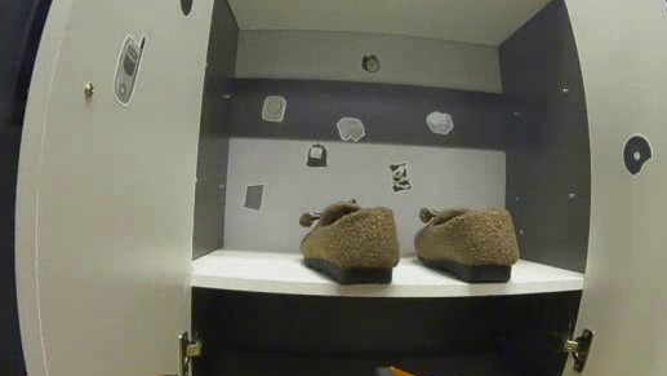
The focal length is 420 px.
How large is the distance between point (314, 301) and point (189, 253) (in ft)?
1.106

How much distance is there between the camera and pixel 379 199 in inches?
28.05

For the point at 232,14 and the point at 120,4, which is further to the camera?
the point at 232,14

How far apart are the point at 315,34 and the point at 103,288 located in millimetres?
628

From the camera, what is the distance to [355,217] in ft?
1.376

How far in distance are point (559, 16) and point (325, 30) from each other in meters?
0.405

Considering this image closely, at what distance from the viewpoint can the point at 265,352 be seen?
683 millimetres

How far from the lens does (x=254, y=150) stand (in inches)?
27.44

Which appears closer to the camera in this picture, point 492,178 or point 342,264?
point 342,264

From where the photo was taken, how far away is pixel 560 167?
536 mm

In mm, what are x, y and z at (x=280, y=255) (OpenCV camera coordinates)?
(-82, 120, 635)

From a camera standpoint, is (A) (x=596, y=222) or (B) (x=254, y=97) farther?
(B) (x=254, y=97)

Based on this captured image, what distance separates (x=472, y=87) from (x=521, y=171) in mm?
200

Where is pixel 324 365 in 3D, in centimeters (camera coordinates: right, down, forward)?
(-0.8, 35.4, 67.1)

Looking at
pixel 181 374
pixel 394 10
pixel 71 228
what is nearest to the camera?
pixel 71 228

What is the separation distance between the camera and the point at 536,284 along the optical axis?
0.430 m

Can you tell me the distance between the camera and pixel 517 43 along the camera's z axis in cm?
63.6

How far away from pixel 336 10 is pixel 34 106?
564mm

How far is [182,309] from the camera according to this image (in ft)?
1.266

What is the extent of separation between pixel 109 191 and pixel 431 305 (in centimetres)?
62.3

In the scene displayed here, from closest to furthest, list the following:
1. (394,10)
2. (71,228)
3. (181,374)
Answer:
(71,228), (181,374), (394,10)

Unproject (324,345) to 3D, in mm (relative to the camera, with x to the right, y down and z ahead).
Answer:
(-9, 319, 692)

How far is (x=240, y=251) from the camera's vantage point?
66.8 cm
